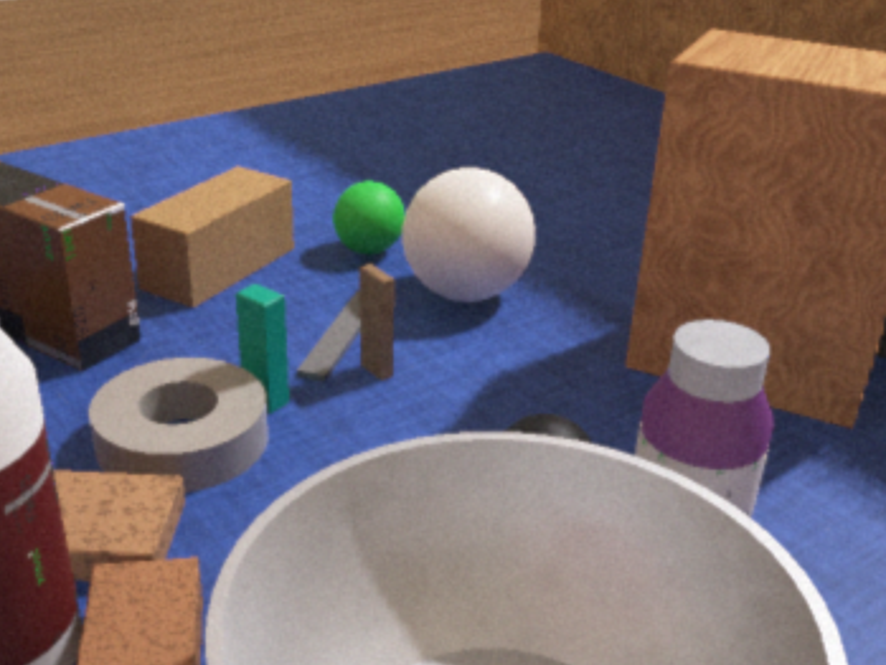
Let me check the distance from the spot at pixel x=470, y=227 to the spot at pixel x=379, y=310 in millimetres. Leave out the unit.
73
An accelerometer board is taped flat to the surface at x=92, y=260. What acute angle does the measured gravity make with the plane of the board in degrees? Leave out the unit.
0
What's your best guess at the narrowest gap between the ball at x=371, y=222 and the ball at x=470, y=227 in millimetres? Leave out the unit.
20
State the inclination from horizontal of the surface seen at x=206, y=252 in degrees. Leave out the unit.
90
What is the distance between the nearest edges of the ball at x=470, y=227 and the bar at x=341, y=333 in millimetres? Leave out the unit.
20
